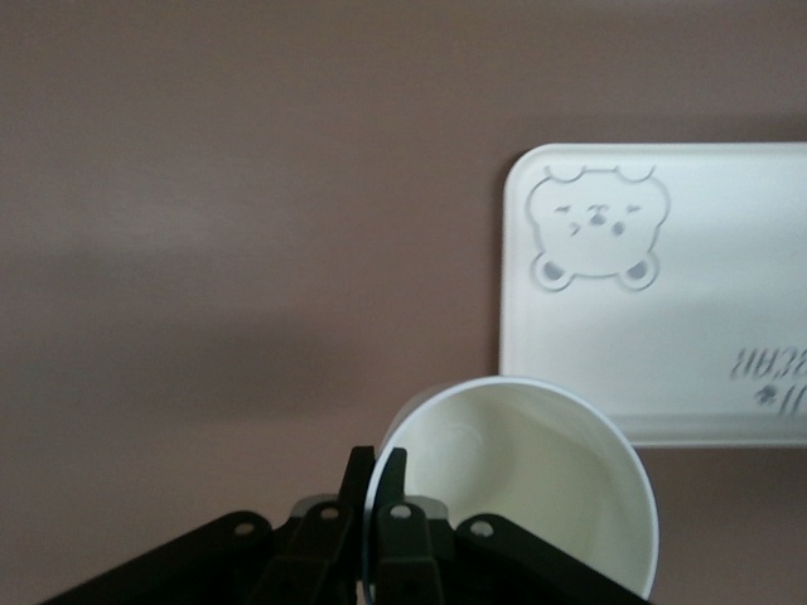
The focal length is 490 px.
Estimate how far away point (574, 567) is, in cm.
9.7
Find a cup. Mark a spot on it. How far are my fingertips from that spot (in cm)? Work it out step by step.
Where the fingertips would meet: pixel (376, 492), depth ≈ 16.4 cm
Cup: pixel (513, 448), depth ≈ 19.4 cm
Forward = object depth − fingertip depth = 19.4 − 16.4 = 3.0 cm
Right of the fingertips ≈ 5.3 cm
Down from the fingertips ≈ -0.6 cm
Straight-line distance = √(forward² + right² + down²) = √(3.0² + 5.3² + (-0.6)²) = 6.1 cm
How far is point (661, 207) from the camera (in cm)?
35.0
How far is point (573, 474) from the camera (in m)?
0.172
